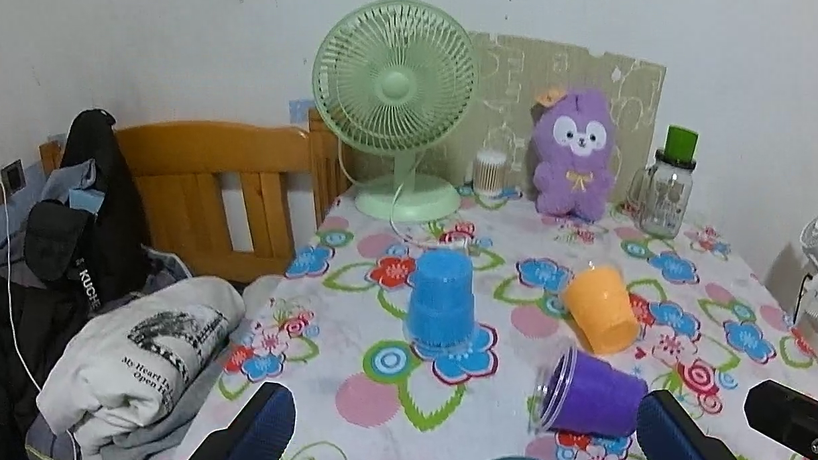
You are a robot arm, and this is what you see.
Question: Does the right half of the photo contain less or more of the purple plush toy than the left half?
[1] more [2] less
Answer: 1

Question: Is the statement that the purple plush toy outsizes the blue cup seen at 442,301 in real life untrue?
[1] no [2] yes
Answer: 1

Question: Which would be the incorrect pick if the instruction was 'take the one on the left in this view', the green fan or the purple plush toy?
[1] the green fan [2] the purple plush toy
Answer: 2

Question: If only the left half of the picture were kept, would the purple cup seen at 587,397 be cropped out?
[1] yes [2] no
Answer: 1

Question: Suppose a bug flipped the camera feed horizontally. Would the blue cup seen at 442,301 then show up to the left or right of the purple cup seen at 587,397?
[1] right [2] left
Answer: 1

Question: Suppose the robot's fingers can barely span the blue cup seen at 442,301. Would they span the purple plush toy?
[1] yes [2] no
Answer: 2

